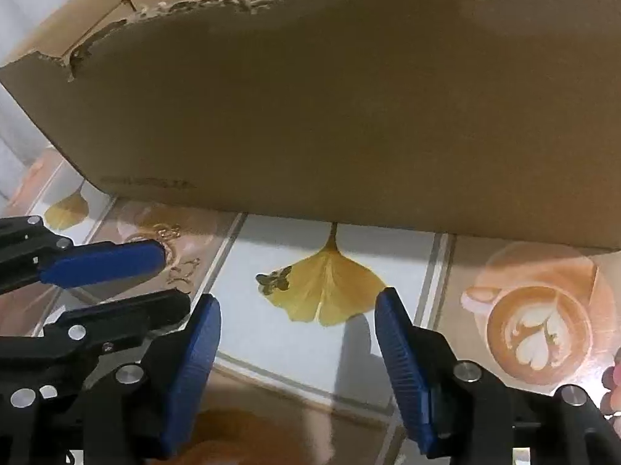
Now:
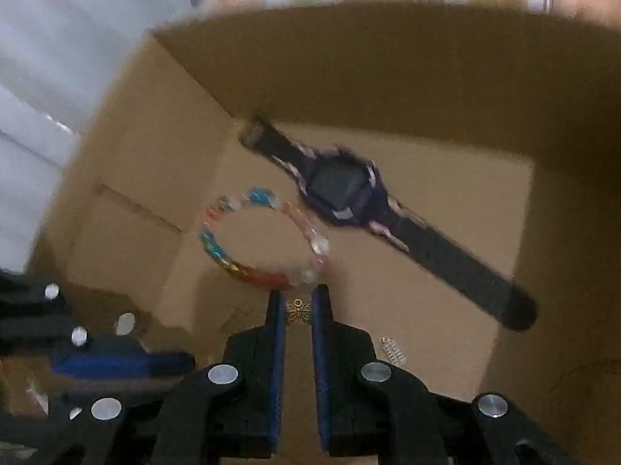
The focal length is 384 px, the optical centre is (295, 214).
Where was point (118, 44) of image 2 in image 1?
hidden
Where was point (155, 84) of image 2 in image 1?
out of view
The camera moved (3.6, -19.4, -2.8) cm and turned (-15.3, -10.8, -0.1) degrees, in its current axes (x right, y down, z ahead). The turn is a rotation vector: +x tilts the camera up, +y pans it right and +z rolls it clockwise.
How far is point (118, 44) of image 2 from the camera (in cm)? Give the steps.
Match in image 1: hidden, so can't triangulate
Estimated depth ≈ 116.5 cm
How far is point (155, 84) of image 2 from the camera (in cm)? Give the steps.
Match in image 1: out of view, so can't triangulate
Estimated depth ≈ 24.1 cm
